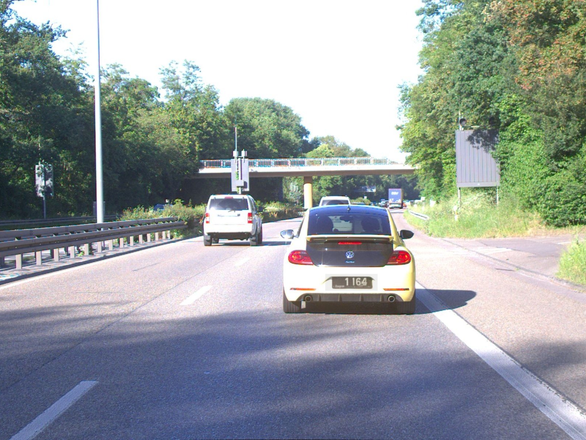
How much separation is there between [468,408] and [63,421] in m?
3.05

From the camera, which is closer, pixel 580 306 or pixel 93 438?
pixel 93 438

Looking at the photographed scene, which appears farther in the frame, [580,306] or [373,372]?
[580,306]

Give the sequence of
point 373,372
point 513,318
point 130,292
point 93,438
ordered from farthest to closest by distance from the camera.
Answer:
point 130,292
point 513,318
point 373,372
point 93,438

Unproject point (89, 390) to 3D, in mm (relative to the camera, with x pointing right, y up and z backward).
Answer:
(-1683, -1397, -10348)

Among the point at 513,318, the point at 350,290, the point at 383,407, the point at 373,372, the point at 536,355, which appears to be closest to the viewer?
the point at 383,407

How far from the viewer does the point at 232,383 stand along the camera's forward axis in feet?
35.3

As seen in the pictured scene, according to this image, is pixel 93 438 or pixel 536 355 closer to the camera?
pixel 93 438

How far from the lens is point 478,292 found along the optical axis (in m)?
21.8

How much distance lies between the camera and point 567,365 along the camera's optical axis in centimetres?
1207

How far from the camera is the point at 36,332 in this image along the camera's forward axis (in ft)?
48.8

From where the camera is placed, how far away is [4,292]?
69.7 ft

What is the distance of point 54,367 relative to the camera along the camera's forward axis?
1175cm

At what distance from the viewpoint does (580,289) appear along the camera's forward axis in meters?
23.2

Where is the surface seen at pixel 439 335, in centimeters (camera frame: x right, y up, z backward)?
(172, -135, -1477)

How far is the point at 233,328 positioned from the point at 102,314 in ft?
8.30

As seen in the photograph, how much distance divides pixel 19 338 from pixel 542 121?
124 ft

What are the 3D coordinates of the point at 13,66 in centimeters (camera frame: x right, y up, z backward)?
(-1633, 889, -7310)

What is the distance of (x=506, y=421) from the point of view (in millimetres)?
9113

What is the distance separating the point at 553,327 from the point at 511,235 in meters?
31.1

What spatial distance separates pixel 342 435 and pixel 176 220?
146 feet

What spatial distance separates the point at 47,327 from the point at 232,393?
588cm

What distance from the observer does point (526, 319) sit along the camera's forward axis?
16945 millimetres
